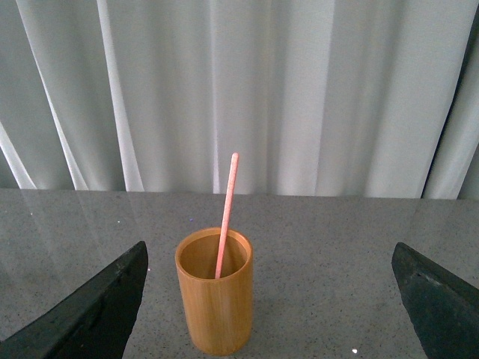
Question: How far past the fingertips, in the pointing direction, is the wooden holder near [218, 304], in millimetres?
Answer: Estimated 122 millimetres.

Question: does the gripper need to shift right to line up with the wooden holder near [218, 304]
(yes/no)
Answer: no

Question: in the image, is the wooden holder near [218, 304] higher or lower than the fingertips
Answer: The wooden holder near [218, 304] is lower in the image.

